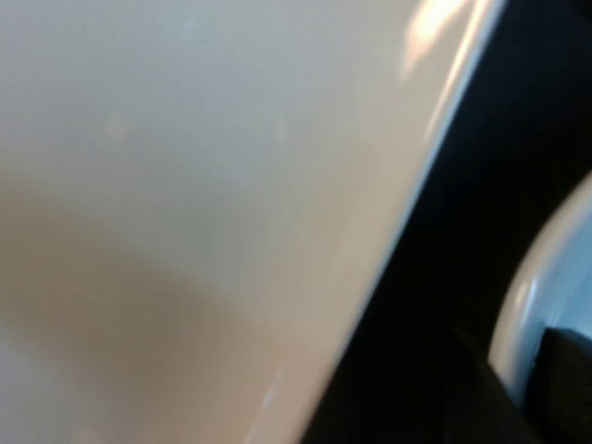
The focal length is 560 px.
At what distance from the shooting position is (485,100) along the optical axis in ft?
0.381

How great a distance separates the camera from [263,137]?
0.348 feet

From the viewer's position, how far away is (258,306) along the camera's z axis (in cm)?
11.1

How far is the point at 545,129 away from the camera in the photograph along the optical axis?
120 millimetres

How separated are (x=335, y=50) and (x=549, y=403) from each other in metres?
0.076

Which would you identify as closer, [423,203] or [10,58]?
[10,58]

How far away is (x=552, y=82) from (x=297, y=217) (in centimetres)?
6.1

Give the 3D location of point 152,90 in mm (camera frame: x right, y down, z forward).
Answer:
(-25, -23, 99)

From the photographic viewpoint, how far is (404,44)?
0.110 metres

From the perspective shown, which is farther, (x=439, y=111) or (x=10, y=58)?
(x=439, y=111)

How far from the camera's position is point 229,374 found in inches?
4.40

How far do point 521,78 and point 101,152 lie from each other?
3.34 inches

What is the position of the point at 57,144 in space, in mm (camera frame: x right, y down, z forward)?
(-41, -13, 97)

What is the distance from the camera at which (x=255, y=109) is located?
0.344ft

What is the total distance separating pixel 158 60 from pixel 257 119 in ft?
0.067

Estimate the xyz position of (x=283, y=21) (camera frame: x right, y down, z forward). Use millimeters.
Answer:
(-2, -36, 102)

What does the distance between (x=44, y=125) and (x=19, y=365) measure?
0.044 metres

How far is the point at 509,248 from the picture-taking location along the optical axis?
0.122m

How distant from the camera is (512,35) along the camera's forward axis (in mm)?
116
